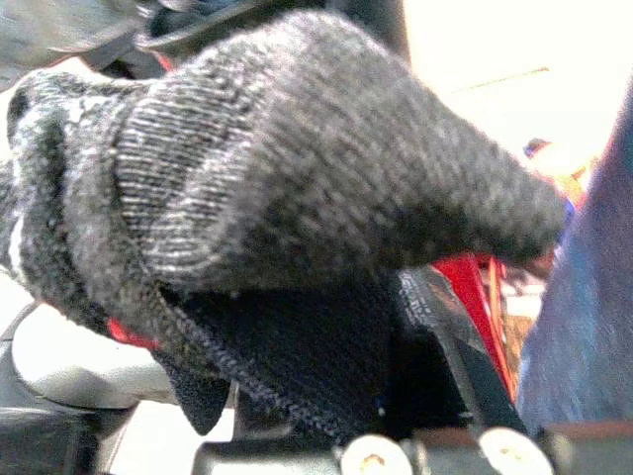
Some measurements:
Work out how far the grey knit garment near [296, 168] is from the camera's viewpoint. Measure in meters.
0.066m
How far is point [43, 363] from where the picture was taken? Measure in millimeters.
236mm
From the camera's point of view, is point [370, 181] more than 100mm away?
No
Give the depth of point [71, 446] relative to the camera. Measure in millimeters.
220mm
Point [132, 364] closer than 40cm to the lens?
Yes
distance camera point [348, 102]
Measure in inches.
2.5in
